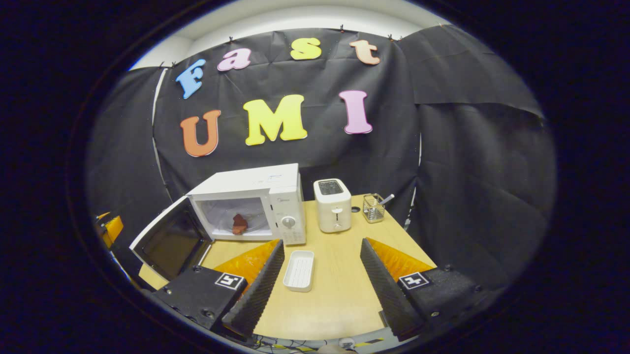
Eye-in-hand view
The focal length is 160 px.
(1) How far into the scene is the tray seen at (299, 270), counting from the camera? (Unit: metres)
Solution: 0.402 m
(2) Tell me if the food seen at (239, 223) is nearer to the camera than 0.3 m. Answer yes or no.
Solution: no
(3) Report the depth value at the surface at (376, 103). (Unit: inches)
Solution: 31.4 in
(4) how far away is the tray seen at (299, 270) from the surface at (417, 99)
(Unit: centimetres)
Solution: 121.8 cm
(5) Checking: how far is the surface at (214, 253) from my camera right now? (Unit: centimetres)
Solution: 46.4 cm
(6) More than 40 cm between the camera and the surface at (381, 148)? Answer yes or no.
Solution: yes
